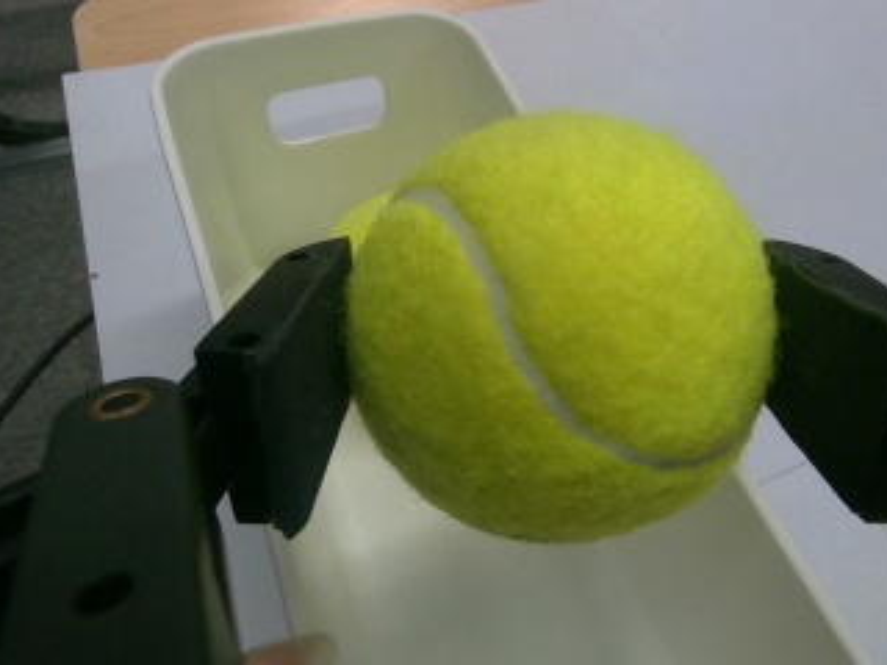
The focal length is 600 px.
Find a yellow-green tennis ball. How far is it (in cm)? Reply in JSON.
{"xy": [561, 320], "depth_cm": 7.8}
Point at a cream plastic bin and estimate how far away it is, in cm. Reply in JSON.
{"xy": [428, 591], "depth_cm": 19.0}
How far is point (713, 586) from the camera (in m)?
0.151
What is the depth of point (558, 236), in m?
0.079
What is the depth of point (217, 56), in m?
0.183
